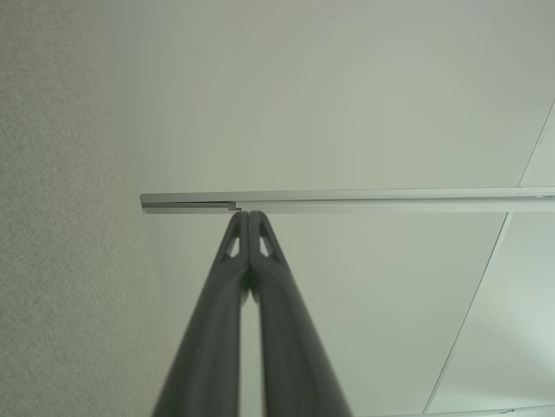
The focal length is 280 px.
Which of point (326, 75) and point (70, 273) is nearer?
point (70, 273)

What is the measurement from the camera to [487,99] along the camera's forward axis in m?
0.617

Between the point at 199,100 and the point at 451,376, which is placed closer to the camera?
the point at 199,100

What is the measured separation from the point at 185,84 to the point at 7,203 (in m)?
0.524

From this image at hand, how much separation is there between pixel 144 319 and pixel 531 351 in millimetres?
1191

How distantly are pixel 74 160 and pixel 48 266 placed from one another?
9.0 cm

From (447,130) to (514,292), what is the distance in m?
0.562

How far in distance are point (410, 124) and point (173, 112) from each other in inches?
20.77

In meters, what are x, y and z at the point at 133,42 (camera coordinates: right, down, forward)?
(-0.304, -0.351, 0.564)

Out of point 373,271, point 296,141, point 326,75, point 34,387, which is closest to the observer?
point 34,387

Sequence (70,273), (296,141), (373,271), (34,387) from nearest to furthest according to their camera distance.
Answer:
(34,387) < (70,273) < (296,141) < (373,271)

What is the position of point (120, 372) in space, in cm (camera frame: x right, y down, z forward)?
(-17.1, 17.8, 29.8)

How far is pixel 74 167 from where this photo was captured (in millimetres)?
226

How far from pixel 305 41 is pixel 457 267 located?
2.303 feet

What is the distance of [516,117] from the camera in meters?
0.634

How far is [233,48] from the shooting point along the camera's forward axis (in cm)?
58.3

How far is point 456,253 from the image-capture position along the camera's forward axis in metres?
0.788

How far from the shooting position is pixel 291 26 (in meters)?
0.560

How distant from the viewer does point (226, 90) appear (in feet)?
2.026

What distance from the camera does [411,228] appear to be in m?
0.750

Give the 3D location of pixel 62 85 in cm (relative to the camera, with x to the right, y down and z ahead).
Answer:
(-17.5, -10.0, 21.2)

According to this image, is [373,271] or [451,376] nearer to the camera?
[373,271]

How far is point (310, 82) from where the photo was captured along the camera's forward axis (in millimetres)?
601
